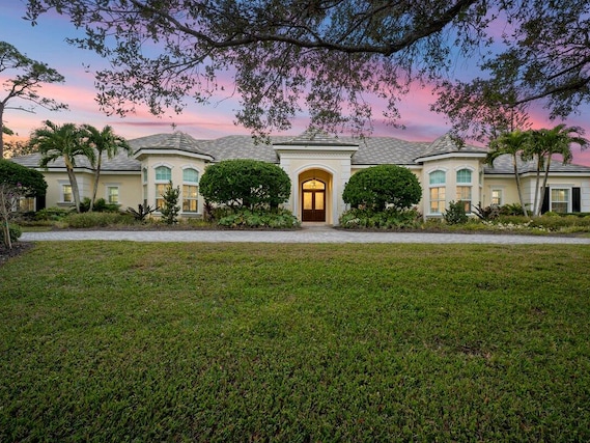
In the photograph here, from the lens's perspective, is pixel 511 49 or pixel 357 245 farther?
pixel 357 245

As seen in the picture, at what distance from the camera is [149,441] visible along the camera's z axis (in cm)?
268

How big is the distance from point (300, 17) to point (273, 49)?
2.50ft

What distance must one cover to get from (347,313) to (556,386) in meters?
2.40

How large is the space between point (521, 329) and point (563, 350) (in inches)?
19.7

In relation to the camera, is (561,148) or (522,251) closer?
(522,251)

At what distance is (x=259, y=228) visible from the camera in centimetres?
1330

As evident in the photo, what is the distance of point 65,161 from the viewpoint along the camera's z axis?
667 inches

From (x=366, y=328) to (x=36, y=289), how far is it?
18.2 feet

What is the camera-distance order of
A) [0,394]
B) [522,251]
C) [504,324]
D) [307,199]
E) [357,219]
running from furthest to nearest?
1. [307,199]
2. [357,219]
3. [522,251]
4. [504,324]
5. [0,394]

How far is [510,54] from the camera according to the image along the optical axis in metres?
5.33

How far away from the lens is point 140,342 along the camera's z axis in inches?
156

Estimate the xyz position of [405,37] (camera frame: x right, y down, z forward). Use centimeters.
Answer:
(175, -288, 488)

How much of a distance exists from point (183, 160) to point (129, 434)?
16656 mm

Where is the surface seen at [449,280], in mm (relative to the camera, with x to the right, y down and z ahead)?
(2808, 1074, 5593)

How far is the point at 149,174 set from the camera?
17613 mm

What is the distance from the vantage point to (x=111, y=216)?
14963 mm

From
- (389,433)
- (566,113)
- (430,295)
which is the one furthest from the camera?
(566,113)

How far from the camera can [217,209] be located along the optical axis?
1499 centimetres

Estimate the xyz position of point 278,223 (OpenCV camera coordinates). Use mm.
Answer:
(-704, 92, 13671)

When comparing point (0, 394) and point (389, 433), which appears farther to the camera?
point (0, 394)

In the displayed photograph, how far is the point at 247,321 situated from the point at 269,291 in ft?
3.25

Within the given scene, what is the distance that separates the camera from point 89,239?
969 cm
